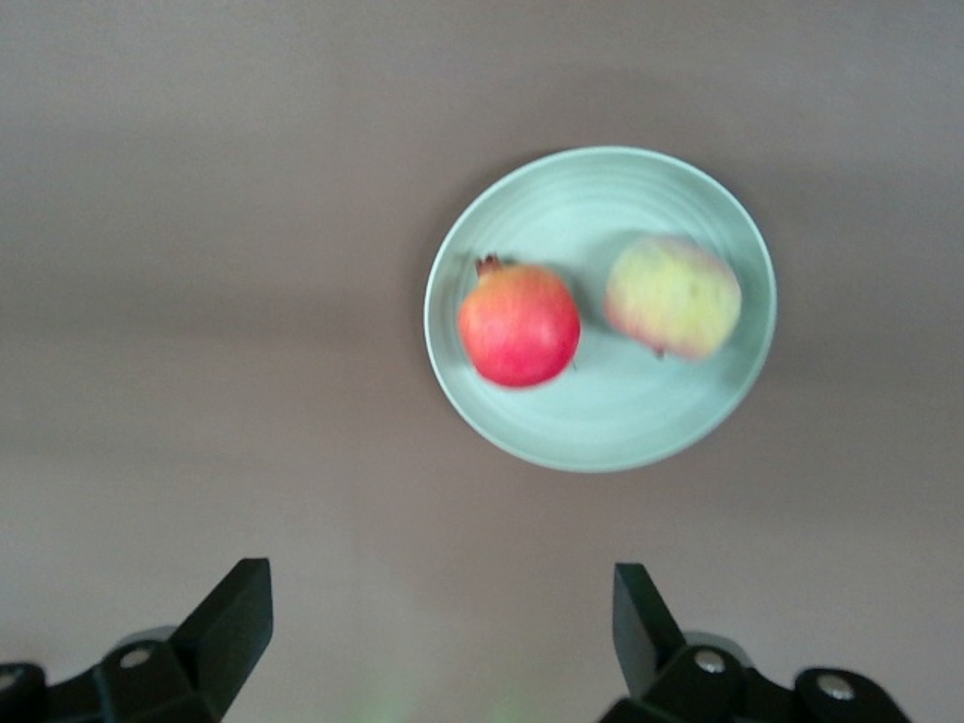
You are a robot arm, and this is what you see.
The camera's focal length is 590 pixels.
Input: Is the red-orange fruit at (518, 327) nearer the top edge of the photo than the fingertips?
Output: Yes.
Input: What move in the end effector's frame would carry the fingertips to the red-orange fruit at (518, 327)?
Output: Right 3.2 cm, then up 5.9 cm, then forward 19.4 cm.
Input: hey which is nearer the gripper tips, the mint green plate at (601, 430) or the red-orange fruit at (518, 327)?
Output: The red-orange fruit.
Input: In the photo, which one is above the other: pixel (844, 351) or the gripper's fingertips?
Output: Pixel (844, 351).
